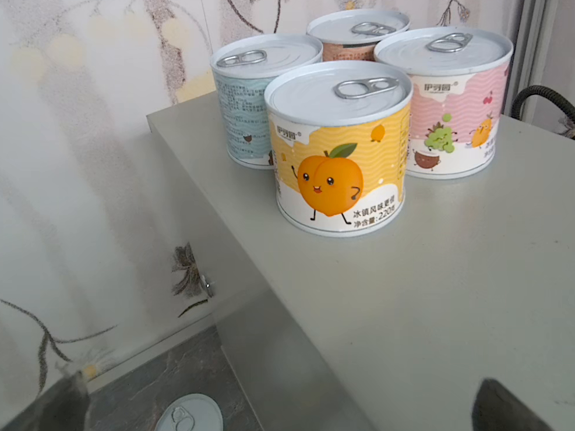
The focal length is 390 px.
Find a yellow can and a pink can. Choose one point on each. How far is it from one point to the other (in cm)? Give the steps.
Yellow can: pixel (339, 106), depth ≈ 18.8 cm
Pink can: pixel (452, 60), depth ≈ 21.6 cm
Offset across the image ≈ 7.2 cm
Depth offset = 21.6 - 18.8 = 2.8 cm
Straight-line distance = √(offset across the image² + depth offset²) = √(7.2² + 2.8²) = 7.7 cm
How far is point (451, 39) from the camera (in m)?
0.239
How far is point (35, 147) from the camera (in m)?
0.427
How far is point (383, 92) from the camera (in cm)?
19.5
